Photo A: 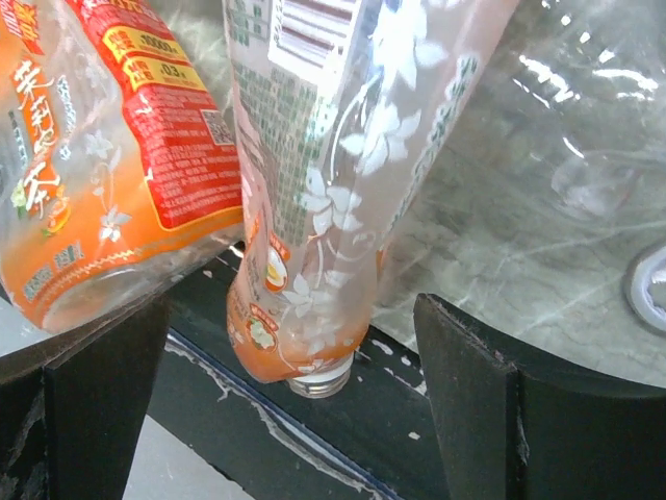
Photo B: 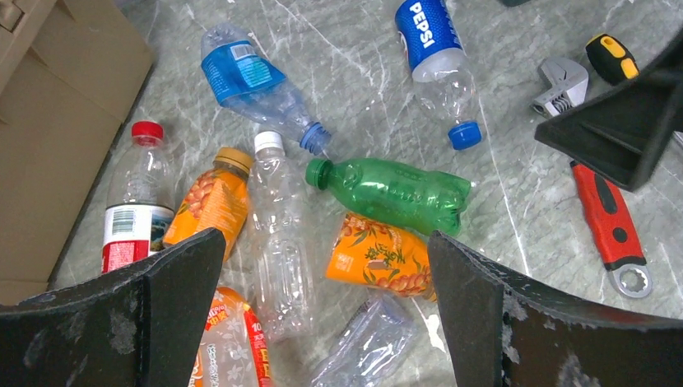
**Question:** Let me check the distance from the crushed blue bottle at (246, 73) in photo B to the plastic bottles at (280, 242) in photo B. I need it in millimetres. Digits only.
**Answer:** 206

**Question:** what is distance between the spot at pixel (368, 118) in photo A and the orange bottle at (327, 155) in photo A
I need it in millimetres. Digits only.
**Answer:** 12

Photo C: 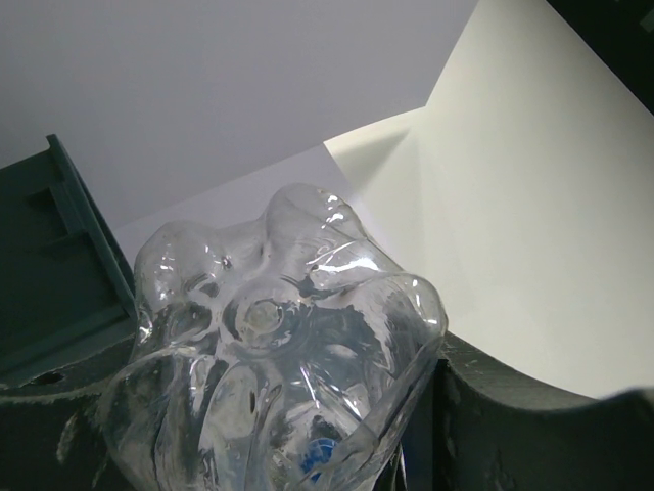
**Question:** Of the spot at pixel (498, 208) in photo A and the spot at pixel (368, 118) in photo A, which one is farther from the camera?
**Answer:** spot at pixel (498, 208) in photo A

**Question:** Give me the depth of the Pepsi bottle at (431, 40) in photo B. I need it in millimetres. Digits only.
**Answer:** 365

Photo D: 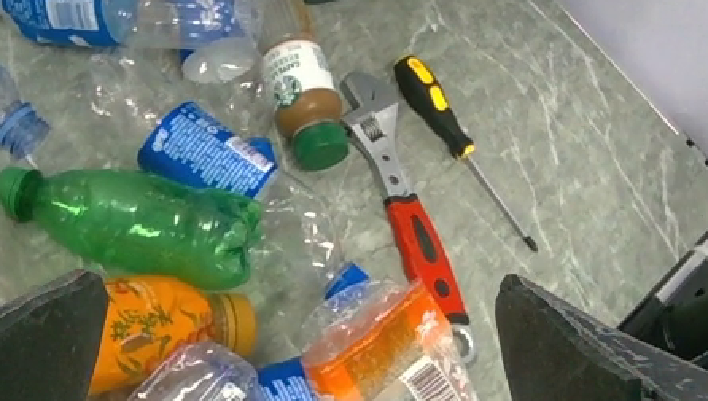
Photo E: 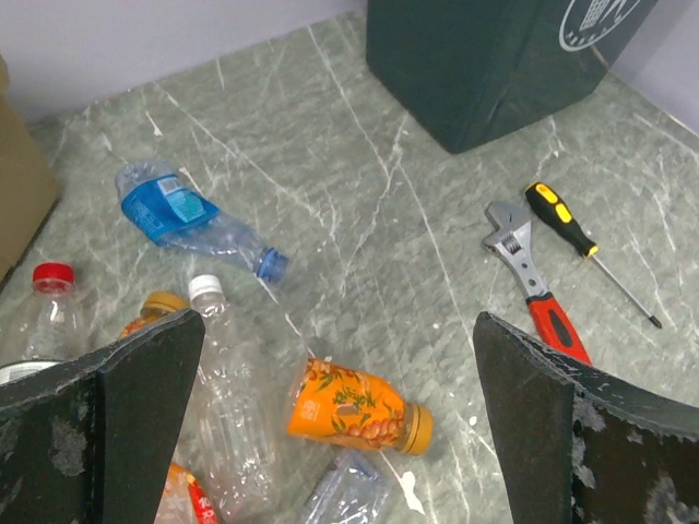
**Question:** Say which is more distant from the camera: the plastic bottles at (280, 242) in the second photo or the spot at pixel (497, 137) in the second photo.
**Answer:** spot at pixel (497, 137) in the second photo

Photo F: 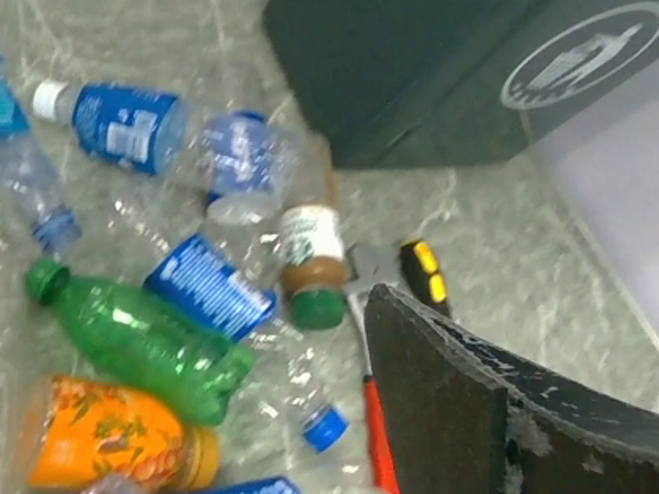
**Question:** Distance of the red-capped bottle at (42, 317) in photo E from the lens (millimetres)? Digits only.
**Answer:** 406

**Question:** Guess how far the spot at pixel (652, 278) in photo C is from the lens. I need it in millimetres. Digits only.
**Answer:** 1103

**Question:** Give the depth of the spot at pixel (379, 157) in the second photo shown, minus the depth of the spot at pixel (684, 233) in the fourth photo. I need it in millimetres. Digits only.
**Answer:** -283

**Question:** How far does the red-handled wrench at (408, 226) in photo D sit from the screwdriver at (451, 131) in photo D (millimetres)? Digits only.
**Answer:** 112

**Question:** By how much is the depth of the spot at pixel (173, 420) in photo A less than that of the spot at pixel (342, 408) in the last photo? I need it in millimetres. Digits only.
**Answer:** 298

